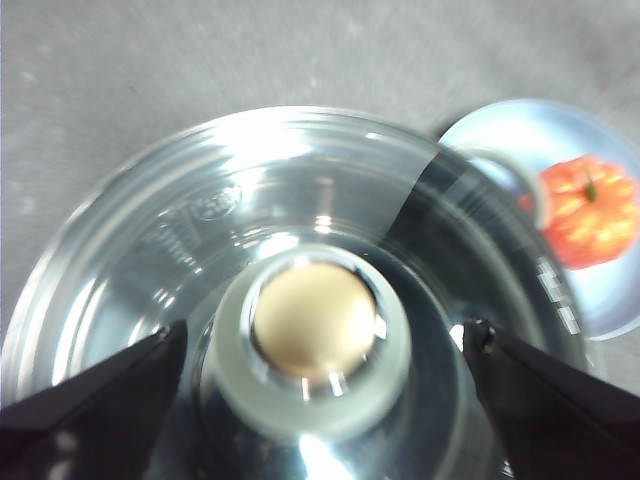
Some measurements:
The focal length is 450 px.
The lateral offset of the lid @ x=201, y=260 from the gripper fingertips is 69 millimetres to the left.
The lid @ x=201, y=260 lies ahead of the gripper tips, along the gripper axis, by 114 millimetres.
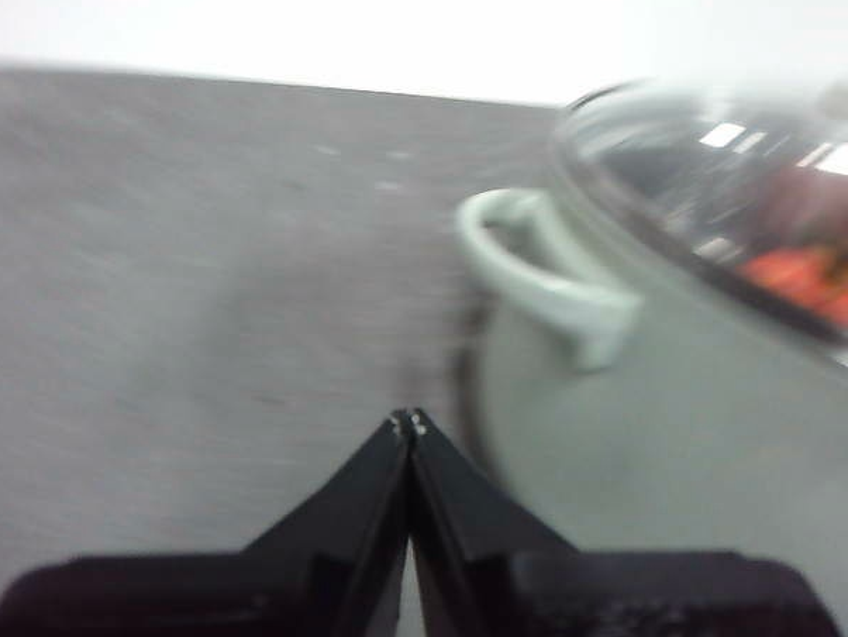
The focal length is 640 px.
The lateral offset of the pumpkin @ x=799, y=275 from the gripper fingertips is 154 millimetres to the right.
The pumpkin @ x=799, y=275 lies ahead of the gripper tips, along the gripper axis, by 126 millimetres.
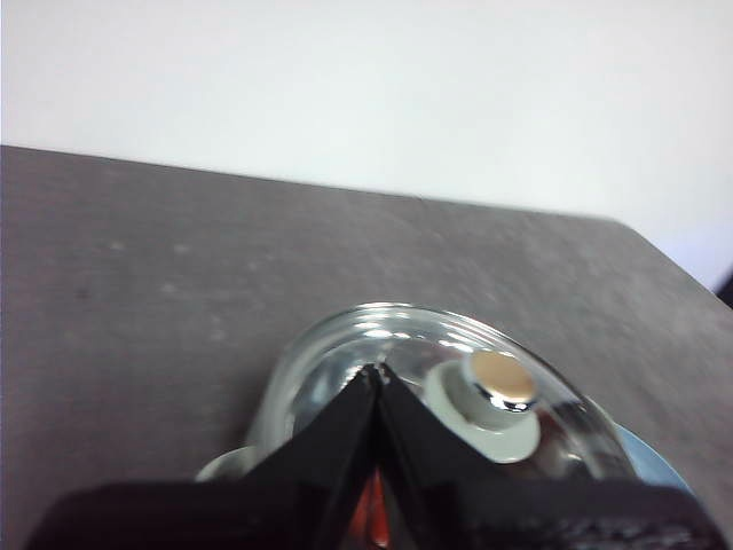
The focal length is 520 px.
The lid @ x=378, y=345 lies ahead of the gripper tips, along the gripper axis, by 219 millimetres.
